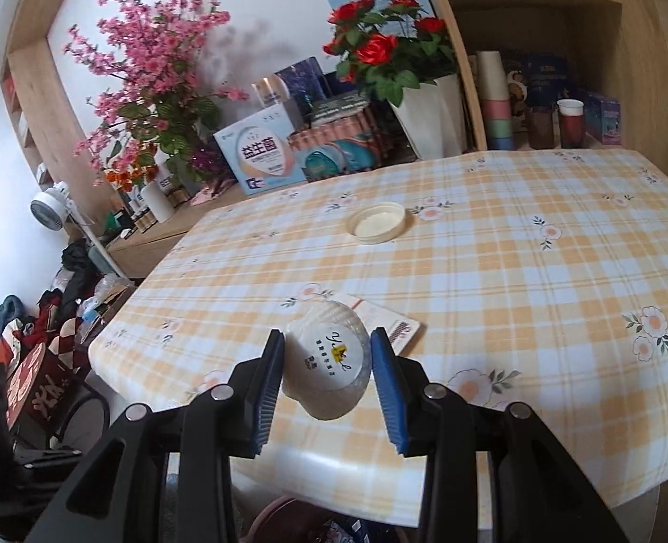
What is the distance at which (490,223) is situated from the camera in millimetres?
339

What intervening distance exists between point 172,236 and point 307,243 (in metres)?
0.812

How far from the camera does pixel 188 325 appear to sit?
403 millimetres

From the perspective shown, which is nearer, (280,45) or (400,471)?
(400,471)

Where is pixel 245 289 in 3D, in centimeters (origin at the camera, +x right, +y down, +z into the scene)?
(-13.1, 2.7, 42.0)

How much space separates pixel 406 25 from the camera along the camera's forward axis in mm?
465

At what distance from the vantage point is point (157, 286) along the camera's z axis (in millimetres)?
559

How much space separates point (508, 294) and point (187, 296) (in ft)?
1.592

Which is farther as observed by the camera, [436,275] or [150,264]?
[150,264]

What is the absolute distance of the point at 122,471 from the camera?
0.040 metres

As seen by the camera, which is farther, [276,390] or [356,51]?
[356,51]

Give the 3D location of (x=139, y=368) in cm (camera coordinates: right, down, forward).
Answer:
(-30.1, 15.2, 36.1)

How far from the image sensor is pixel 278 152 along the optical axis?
750mm

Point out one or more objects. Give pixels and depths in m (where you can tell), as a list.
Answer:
- white cup (327, 365): 0.114 m
- bin (327, 537)

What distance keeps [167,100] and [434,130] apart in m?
0.924

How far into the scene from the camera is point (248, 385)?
0.274 feet

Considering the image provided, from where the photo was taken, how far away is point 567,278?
0.753 ft

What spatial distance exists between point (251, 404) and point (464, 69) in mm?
583
